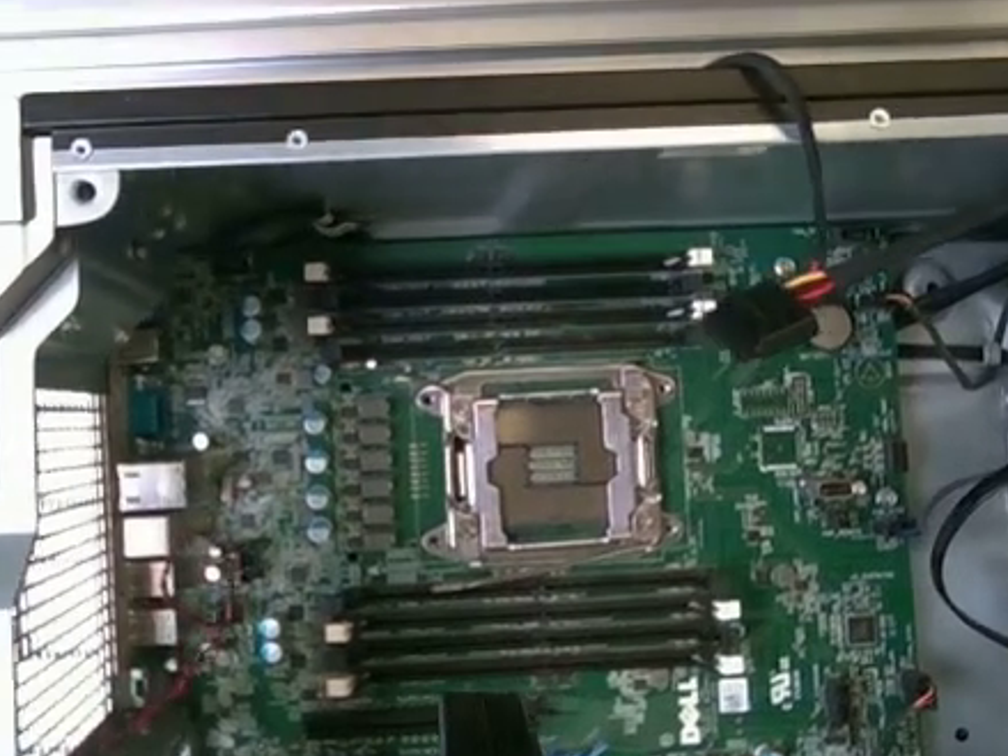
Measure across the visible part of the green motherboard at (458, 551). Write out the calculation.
Real size ≈ 28.9 cm
Edges: (174, 561), (904, 537)
Apparent size = √((904 − 174)² + (561 − 537)²) = 730 px
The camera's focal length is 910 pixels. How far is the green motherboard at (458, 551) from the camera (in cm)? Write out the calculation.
Distance = focal length × real size ÷ apparent size = 910 × 28.9 ÷ 730 = 36.0 cm
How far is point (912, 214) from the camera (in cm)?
34.4
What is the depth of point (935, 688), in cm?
36.9
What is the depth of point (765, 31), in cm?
38.4
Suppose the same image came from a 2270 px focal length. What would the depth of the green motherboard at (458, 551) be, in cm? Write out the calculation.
Distance = focal length × real size ÷ apparent size = 2270 × 28.9 ÷ 730 = 89.9 cm
